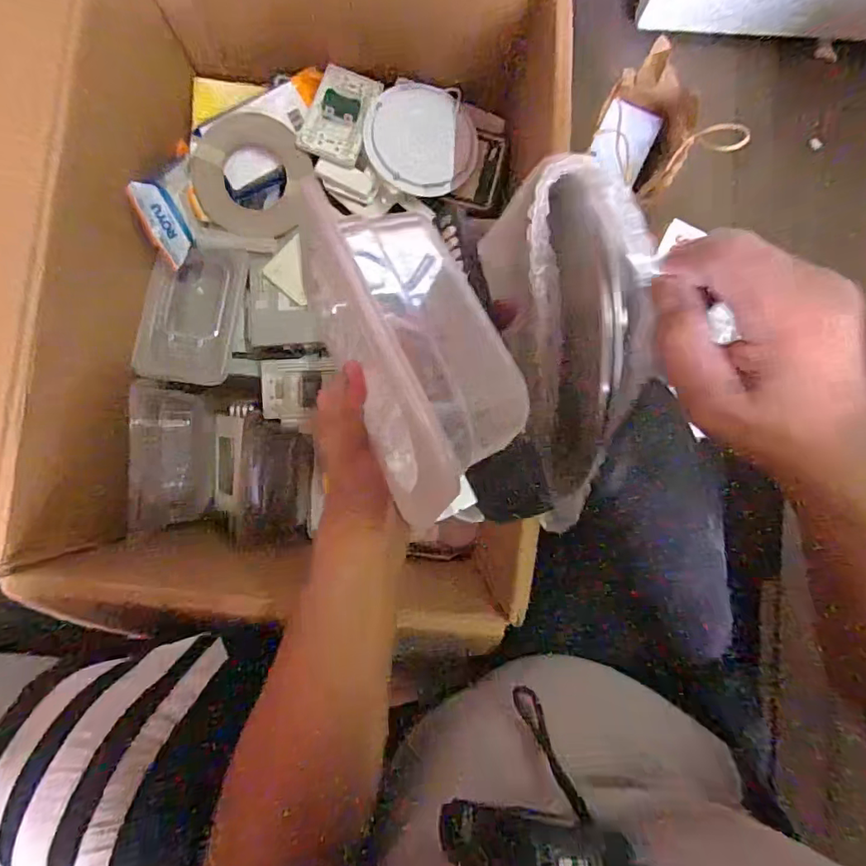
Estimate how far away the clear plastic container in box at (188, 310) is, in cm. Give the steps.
Edge pixels: (204, 249), (176, 383)
Physical size ≈ 16.1 cm
Size in the image = √((204 − 176)² + (383 − 249)²) = 137 px
Focal length ≈ 520 px
Depth = focal length × physical size / size in the image = 520 × 16.1 / 137 = 61.1 cm
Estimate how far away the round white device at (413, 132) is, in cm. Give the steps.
Edge pixels: (420, 82), (420, 198)
Physical size ≈ 13.8 cm
Size in the image = 198 − 82 = 116 px
Depth = focal length × physical size / size in the image = 520 × 13.8 / 116 = 61.9 cm
